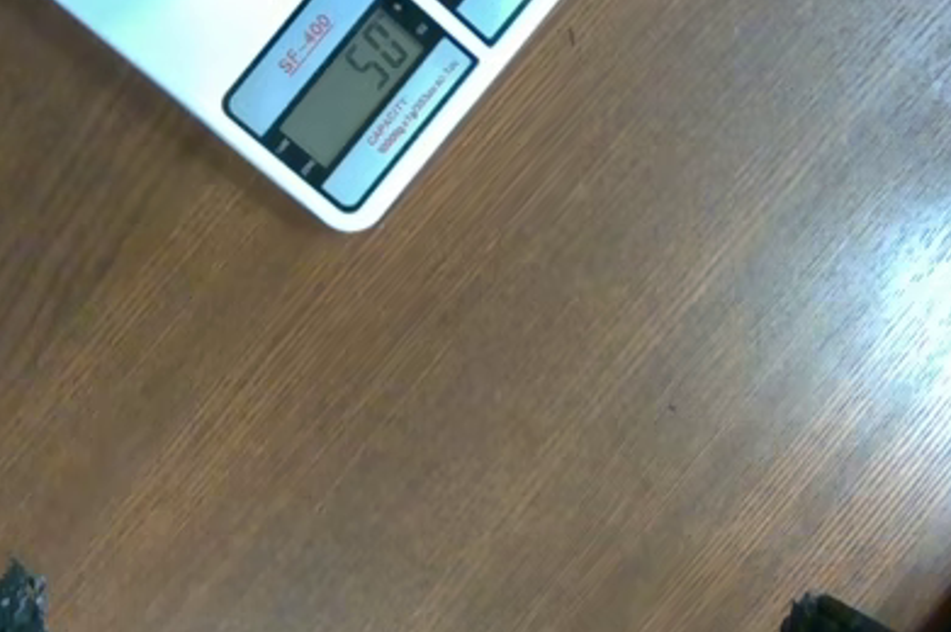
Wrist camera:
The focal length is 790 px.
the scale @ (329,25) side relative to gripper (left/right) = Left
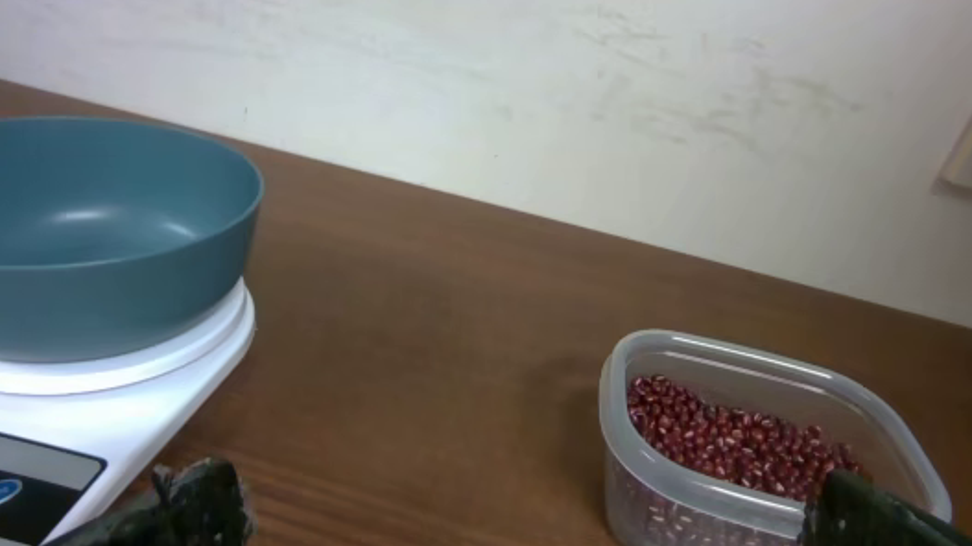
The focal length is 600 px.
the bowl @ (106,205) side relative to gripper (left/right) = Left
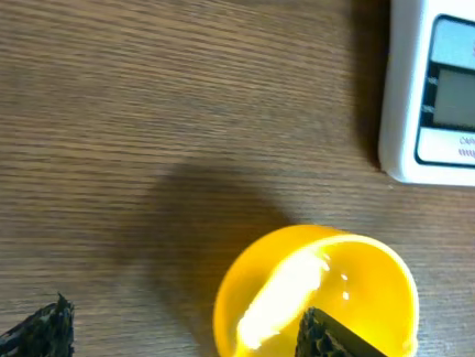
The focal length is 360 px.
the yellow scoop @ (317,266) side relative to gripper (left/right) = Right
